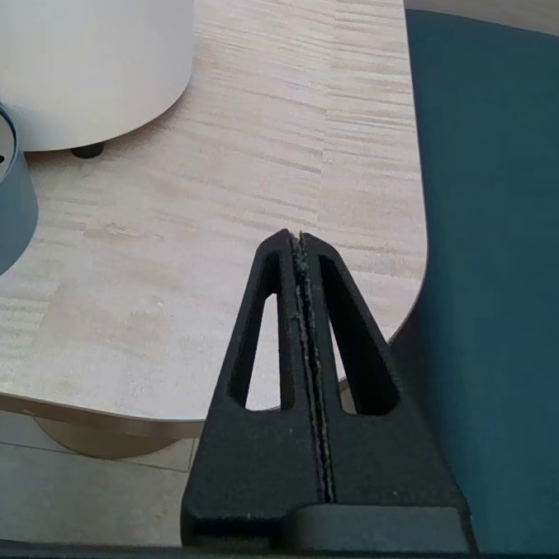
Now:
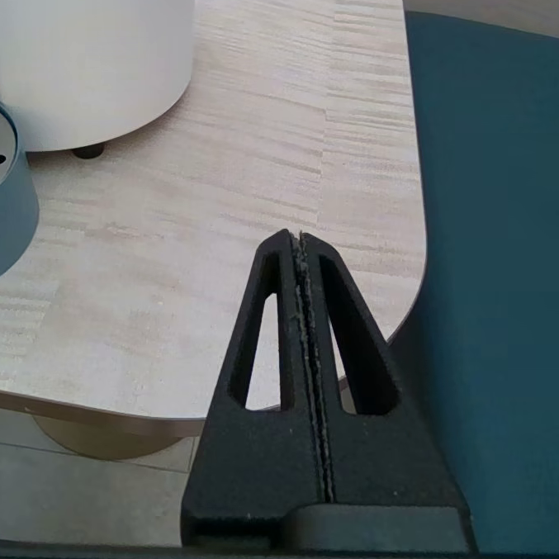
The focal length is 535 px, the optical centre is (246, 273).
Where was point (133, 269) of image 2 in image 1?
[132, 270]
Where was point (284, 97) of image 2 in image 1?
[284, 97]
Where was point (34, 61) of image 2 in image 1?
[32, 60]
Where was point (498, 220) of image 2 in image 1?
[498, 220]
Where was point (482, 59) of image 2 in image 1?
[483, 57]
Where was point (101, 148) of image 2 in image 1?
[101, 147]
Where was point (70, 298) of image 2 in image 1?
[69, 299]
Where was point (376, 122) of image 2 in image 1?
[377, 121]
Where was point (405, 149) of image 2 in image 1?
[405, 148]
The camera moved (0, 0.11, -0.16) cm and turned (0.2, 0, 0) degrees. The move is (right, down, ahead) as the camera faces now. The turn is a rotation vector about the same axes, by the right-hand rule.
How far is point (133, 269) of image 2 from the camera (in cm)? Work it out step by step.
Match in image 1: (132, 270)
Lens distortion: small
Without the rotation = (132, 270) rotated by (-0.2, 0, 0) degrees = (132, 272)
Parallax in y = 272 - 269 = 3 px, too small to triangulate
Estimated depth ~ 28.4 cm
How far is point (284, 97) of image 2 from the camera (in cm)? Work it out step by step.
Match in image 1: (284, 97)
Lens distortion: small
Without the rotation = (284, 97) rotated by (-0.2, 0, 0) degrees = (284, 99)
Parallax in y = 99 - 97 = 2 px, too small to triangulate
Estimated depth ~ 39.4 cm
